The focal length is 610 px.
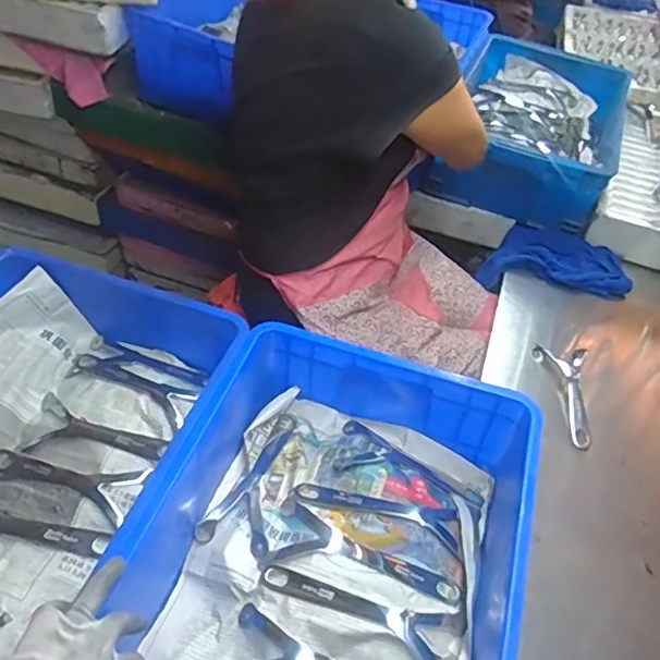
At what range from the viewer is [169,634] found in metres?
0.631

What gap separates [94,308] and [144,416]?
178mm

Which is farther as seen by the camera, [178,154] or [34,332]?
[178,154]

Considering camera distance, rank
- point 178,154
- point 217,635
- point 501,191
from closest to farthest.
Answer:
point 217,635
point 501,191
point 178,154

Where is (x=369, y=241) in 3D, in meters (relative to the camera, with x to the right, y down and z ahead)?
(0.061, -0.136, 0.937)

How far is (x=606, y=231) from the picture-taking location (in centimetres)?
116.3

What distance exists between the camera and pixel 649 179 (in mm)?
1296

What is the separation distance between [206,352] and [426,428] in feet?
1.002

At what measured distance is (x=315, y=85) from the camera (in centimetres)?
76.9

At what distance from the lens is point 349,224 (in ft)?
2.989

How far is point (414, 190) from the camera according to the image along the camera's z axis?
1.273 metres

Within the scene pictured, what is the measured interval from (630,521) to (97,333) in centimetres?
77.8

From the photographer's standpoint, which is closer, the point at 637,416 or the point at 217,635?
the point at 217,635

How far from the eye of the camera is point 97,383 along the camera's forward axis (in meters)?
0.763

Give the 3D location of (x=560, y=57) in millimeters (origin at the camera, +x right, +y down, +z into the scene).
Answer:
(540, -640, 1430)

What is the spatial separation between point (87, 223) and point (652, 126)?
1473mm

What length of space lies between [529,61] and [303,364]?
42.43 inches

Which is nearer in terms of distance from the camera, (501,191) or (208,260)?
(501,191)

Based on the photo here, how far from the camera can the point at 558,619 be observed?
0.752 m

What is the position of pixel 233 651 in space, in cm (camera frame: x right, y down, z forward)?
(-9.7, 32.5, 61.5)

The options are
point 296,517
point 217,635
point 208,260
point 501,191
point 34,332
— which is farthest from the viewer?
point 208,260

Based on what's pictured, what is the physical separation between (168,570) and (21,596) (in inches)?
5.60

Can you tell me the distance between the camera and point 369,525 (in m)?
0.692
